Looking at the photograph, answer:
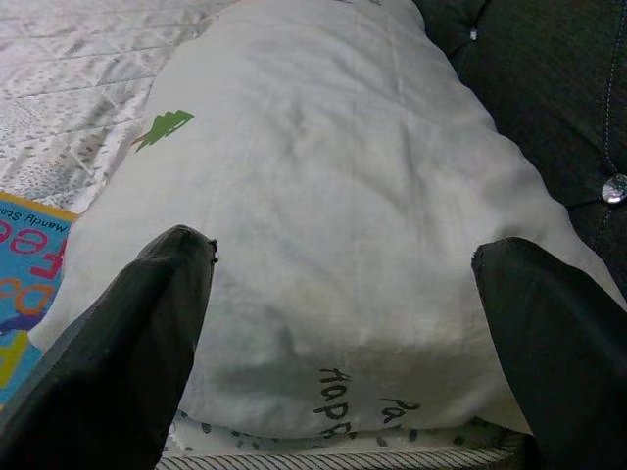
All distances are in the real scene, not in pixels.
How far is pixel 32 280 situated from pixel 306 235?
25.0cm

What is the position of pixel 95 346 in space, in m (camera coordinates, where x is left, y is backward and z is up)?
(0.031, -0.058, -0.016)

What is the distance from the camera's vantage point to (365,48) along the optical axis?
32.2 cm

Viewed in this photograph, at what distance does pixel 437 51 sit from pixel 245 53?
0.634 feet

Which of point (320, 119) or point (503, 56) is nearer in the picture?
point (320, 119)

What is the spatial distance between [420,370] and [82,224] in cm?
22.2

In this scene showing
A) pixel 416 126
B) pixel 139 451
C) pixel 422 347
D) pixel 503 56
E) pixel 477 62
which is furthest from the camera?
pixel 477 62

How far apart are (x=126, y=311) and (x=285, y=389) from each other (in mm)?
184

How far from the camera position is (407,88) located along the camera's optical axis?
11.23 inches

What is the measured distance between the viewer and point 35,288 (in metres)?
0.32

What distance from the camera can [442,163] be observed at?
23.0 cm

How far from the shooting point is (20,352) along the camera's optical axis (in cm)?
27.5

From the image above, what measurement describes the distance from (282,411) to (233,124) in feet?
0.59

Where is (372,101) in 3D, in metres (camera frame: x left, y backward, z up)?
(-0.040, -0.263, 0.086)

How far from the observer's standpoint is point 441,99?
11.46 inches

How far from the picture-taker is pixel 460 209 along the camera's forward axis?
0.679 feet

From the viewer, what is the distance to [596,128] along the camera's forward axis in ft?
0.88

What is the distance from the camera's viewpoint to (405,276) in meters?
0.19

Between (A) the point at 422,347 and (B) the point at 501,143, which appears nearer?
(A) the point at 422,347

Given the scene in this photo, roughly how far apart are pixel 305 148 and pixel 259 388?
141 mm

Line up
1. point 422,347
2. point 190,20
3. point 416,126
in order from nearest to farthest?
point 422,347 < point 416,126 < point 190,20

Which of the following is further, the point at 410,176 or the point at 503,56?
the point at 503,56

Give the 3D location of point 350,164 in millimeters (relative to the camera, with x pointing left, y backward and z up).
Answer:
(-22, -228, 39)
